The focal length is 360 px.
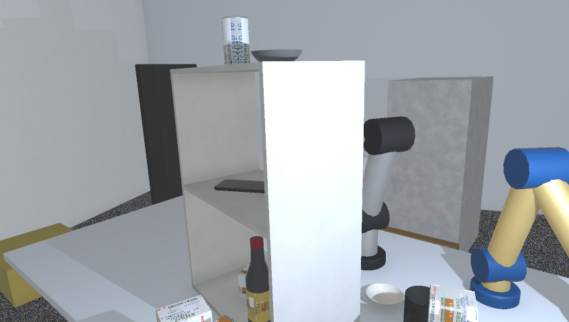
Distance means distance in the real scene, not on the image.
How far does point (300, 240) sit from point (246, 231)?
458 millimetres

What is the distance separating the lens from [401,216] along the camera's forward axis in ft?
7.83

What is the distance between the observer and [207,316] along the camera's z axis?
687 mm

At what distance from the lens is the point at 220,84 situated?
3.262 ft

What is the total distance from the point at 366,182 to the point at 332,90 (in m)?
0.44

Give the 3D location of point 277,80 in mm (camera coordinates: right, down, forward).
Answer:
(-12, -134, 608)

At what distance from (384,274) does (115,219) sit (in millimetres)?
1161

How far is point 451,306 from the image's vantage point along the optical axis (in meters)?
0.64

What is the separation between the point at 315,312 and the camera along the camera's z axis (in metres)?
0.76

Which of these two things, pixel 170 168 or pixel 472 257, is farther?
pixel 170 168

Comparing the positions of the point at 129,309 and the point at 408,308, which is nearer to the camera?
the point at 408,308

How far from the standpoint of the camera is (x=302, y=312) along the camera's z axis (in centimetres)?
74.0

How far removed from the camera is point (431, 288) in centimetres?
69.6

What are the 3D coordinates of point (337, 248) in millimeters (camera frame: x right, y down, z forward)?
(111, 185, 770)

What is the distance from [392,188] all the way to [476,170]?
547 millimetres

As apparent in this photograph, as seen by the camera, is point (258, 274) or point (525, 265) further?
point (525, 265)

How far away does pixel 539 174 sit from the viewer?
746 mm
